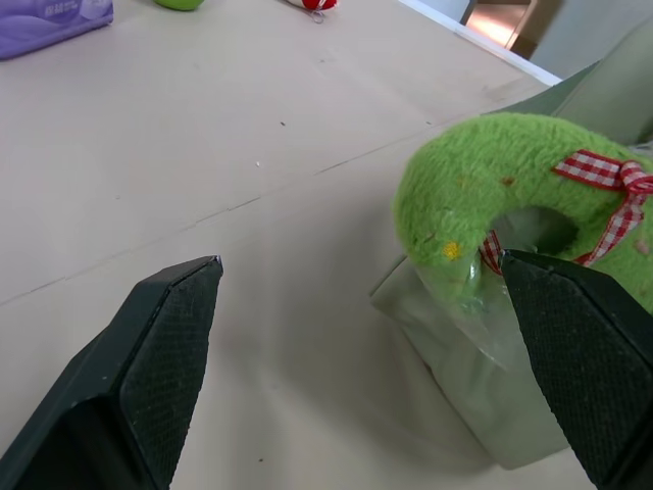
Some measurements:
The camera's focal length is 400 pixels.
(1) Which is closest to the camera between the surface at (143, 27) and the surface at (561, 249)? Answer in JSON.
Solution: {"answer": "surface at (561, 249)"}
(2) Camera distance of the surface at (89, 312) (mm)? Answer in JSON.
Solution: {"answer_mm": 162}
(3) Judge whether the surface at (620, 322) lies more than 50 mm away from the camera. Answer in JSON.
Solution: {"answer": true}
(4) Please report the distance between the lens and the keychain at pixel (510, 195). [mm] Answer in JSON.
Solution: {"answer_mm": 109}
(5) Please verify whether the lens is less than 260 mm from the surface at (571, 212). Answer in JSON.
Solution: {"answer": true}
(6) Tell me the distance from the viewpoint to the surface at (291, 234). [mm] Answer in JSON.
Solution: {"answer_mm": 231}
